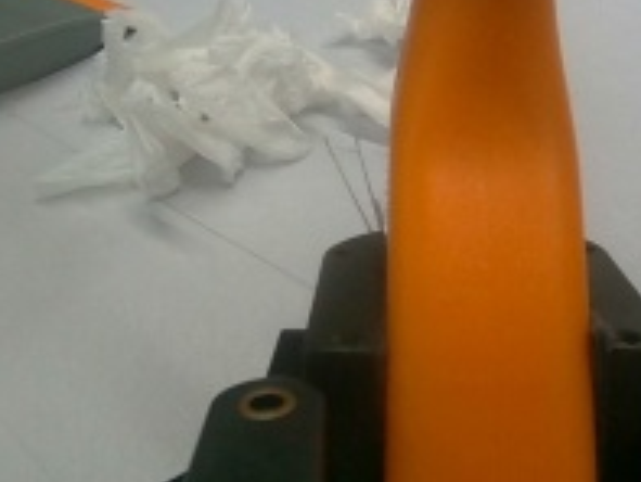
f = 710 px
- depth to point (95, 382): 0.230 metres
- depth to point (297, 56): 0.288 metres
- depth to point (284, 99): 0.290 metres
